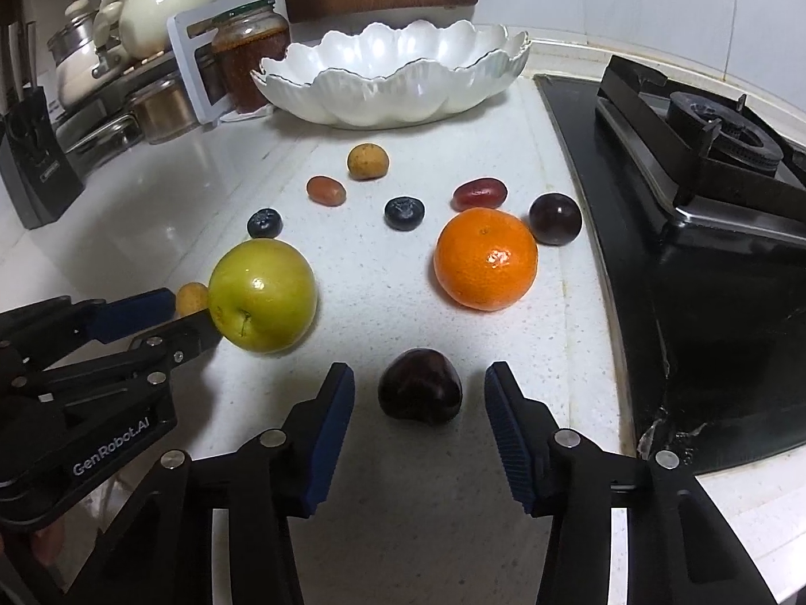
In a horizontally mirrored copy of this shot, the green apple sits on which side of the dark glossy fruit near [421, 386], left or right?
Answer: right
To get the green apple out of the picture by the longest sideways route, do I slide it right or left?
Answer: right
